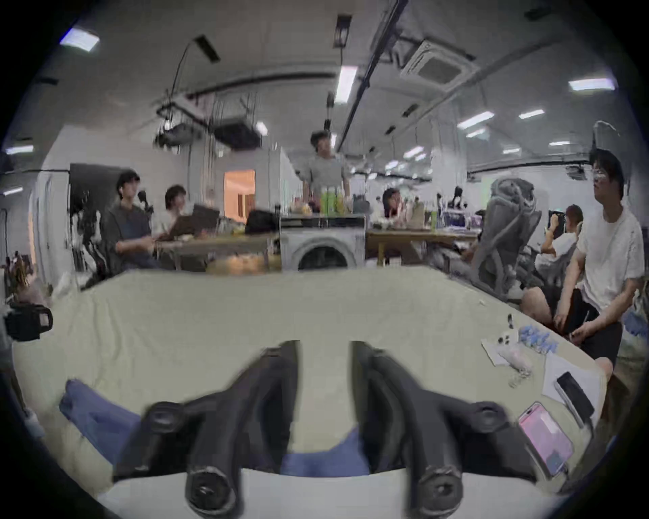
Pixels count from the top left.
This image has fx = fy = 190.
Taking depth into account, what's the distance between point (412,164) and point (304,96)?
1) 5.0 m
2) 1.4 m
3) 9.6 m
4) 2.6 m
1
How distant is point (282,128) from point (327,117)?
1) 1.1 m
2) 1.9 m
2
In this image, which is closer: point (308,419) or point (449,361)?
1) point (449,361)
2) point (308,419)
2
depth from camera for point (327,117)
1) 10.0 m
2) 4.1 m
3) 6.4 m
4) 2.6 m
3
